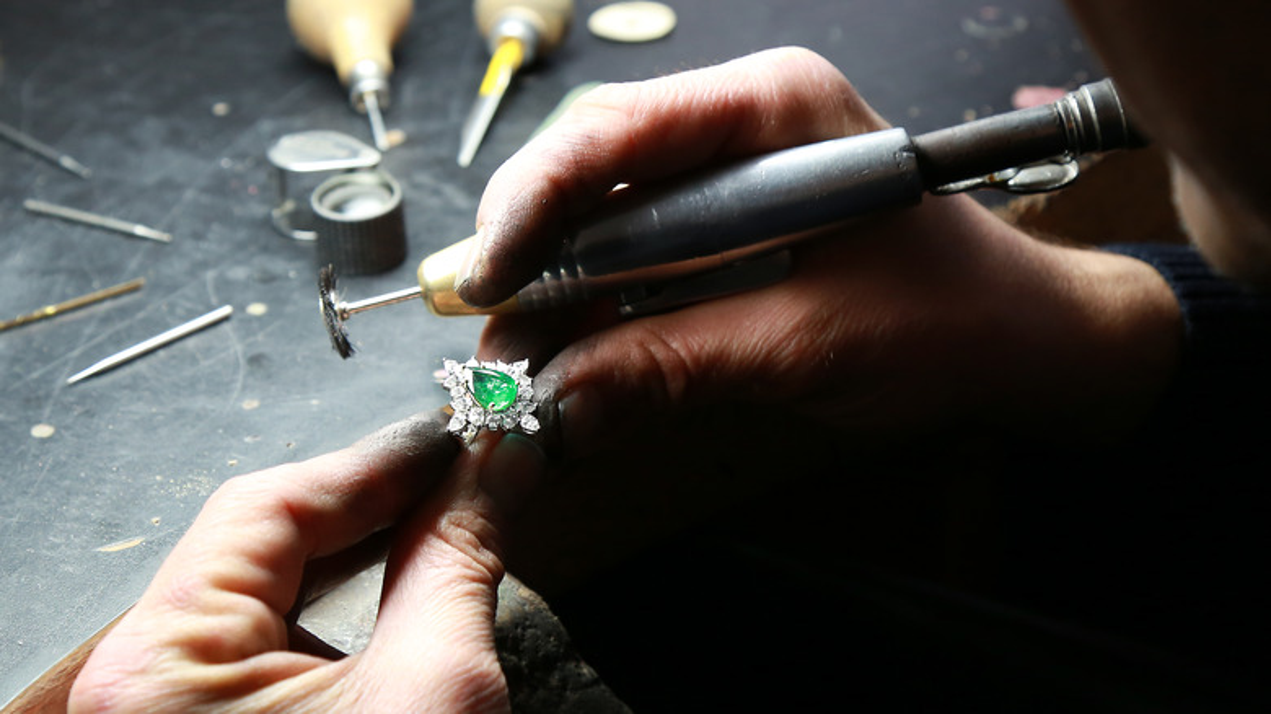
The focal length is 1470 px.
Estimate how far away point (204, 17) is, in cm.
50.1
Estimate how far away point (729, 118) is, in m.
0.31
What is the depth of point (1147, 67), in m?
0.24
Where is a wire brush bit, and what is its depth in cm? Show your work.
Location: (333, 312)
Edges: (323, 268), (346, 359)
Apparent span = sqrt((346 - 323)^2 + (359 - 268)^2) = 94 px
Real span: about 2.1 cm
Depth = focal length * real span / apparent span = 1470 * 2.1 / 94 = 32.8 cm
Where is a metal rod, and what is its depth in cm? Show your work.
Location: (153, 343)
Edges: (67, 382), (233, 308)
Apparent span = sqrt((233 - 67)^2 + (382 - 308)^2) = 182 px
Real span: about 4.6 cm
Depth = focal length * real span / apparent span = 1470 * 4.6 / 182 = 37.2 cm
